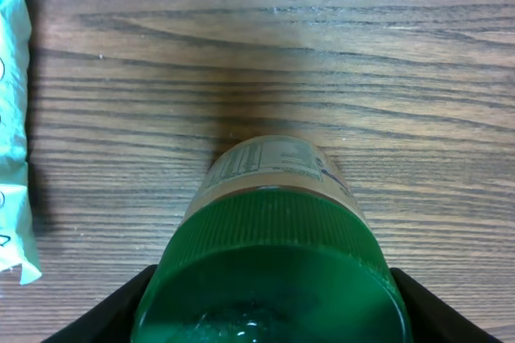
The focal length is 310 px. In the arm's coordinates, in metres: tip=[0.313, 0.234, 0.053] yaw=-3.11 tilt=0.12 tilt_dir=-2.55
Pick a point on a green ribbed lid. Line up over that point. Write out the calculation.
Green ribbed lid: pixel (267, 249)
Spot straight below the gripper: (271, 197)
Error right in the image ~ -0.005 m
Error up in the image ~ 0.030 m, ignoring height (the point only appears below the landing spot because of the viewpoint)
Image right, in the arm's axes = (cos(yaw), sin(yaw)) = (cos(-3.11), sin(-3.11)) = (-1.000, -0.032)
Image up, in the arm's axes = (-sin(yaw), cos(yaw)) = (0.032, -1.000)
Move = error right * image right + error up * image up = -0.005 * (-1.000, -0.032) + 0.030 * (0.032, -1.000) = (0.006, -0.030) m
Goal = tip + move = (0.313, 0.234) + (0.006, -0.030) = (0.319, 0.204) m
Length of the move = sqrt(0.006**2 + (-0.030)**2) = 0.031 m
Lined up before moving (within 0.02 m)? 0.031 >= 0.02, so no
